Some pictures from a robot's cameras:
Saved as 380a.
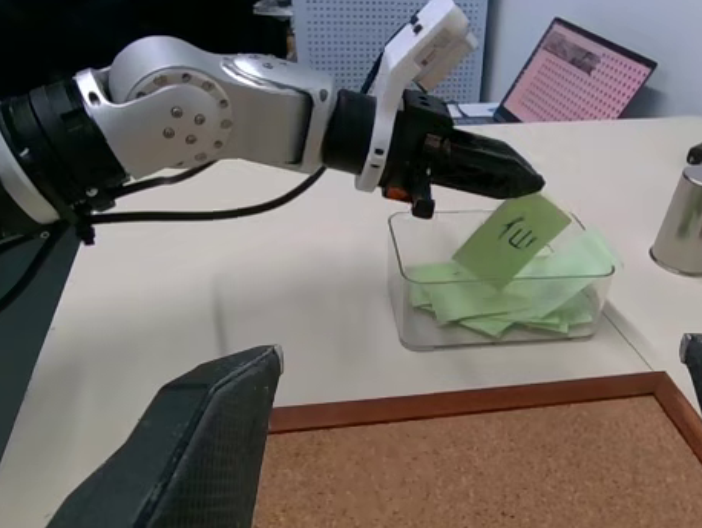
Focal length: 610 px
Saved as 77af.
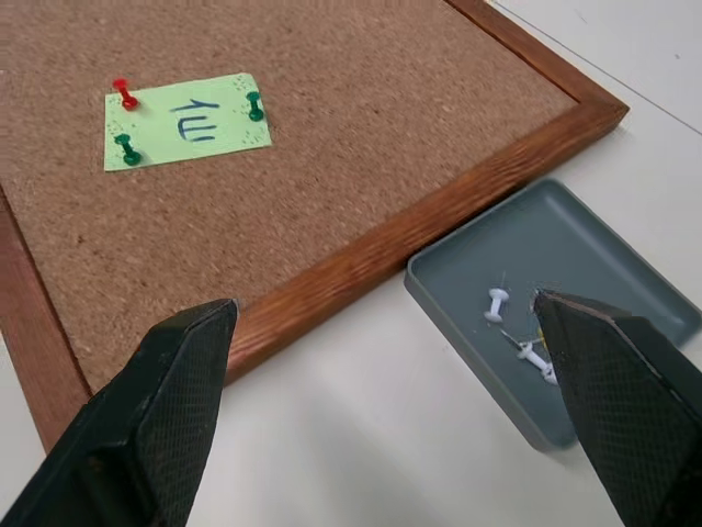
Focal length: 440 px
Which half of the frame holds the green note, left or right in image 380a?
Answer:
Right
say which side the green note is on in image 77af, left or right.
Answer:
Left
